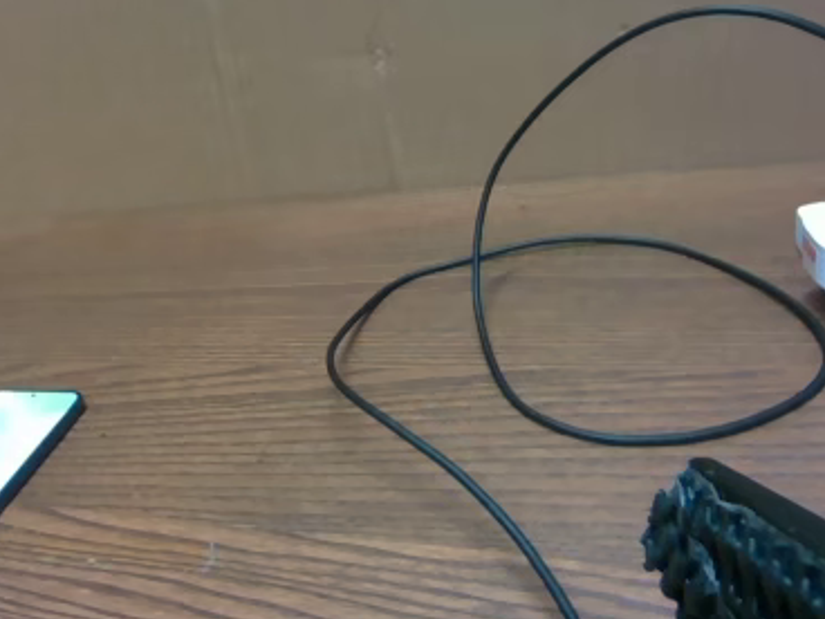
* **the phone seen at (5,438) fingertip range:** 38.9 cm
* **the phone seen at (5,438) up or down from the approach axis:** down
